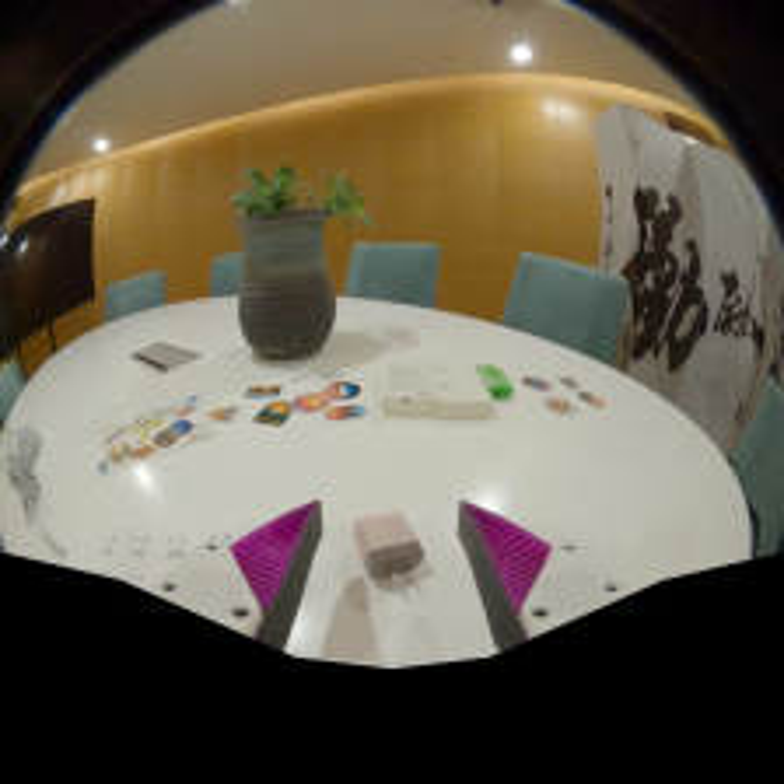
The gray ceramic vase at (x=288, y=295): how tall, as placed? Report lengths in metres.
0.264

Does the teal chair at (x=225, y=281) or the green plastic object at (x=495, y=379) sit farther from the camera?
teal chair

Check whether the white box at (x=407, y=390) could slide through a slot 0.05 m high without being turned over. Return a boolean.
True

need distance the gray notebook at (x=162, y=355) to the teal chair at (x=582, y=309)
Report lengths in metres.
1.311

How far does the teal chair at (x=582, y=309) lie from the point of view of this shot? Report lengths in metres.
0.911

